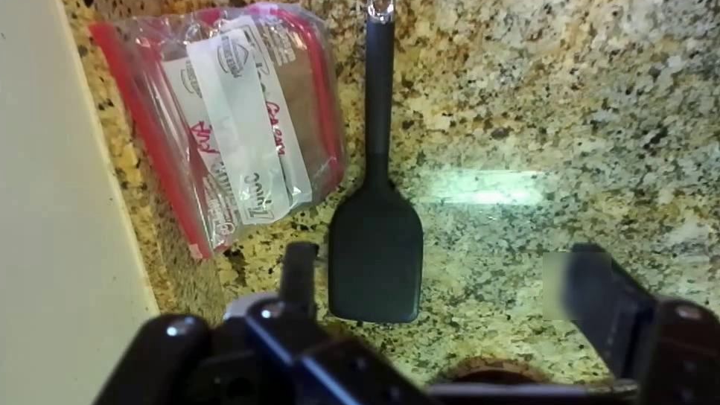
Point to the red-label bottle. There isn't a red-label bottle in this view.
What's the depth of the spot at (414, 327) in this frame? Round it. about 62 centimeters
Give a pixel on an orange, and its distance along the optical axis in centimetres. This image doesn't seem to have an orange in it.
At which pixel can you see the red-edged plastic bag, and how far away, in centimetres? (250, 134), 41 centimeters
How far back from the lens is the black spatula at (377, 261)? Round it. about 55 centimeters
